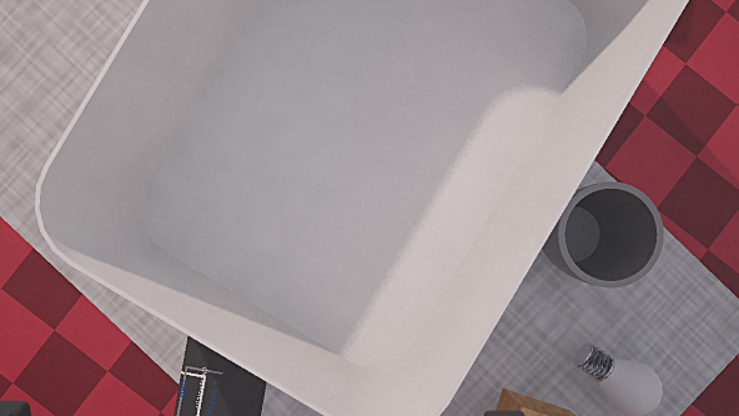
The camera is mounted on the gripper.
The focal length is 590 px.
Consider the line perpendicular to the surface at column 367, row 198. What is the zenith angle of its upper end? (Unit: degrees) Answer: 0
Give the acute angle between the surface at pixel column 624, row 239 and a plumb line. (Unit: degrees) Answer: 8
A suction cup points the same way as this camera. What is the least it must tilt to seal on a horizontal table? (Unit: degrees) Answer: 3
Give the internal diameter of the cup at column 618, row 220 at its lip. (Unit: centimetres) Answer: 5
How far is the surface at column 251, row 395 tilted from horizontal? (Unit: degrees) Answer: 0
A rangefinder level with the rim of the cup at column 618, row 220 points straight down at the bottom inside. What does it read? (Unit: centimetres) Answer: 6
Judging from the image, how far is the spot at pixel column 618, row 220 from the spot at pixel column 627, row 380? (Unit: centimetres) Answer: 9
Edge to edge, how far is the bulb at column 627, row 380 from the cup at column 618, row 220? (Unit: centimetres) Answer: 4
